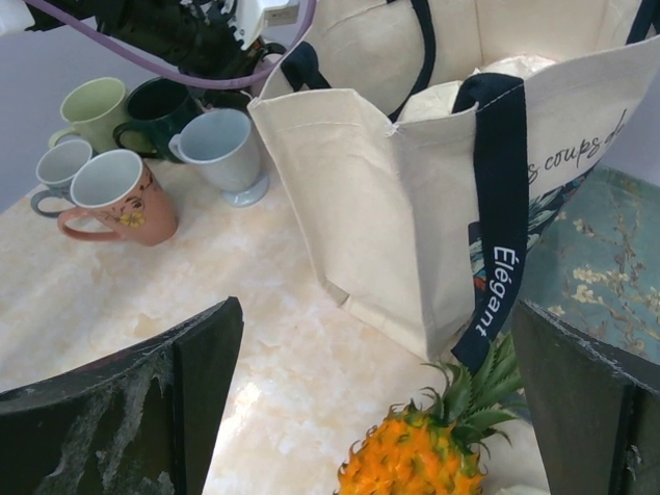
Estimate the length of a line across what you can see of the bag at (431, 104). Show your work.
Physical span ≈ 27.4 cm
Endpoints: (310, 30), (573, 191)
Apparent span = √((573 − 310)² + (191 − 30)²) = 308 px
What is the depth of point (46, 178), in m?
0.532
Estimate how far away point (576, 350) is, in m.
0.101
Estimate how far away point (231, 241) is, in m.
0.553
